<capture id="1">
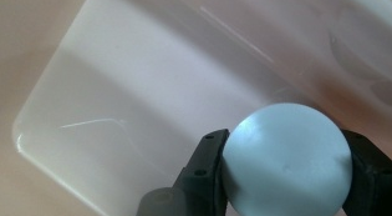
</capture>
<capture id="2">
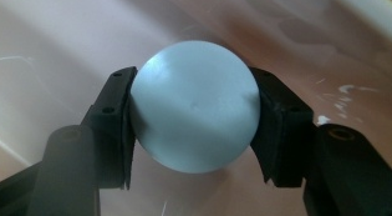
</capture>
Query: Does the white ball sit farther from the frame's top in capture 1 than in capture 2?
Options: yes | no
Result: yes
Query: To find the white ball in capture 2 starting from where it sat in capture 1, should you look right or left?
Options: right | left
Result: left
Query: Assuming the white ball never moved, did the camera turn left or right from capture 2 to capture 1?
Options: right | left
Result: left
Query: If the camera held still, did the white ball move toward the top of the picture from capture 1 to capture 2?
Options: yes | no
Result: yes
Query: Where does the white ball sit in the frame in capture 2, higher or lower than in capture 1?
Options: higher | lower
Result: higher
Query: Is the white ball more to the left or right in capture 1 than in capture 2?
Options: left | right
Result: right
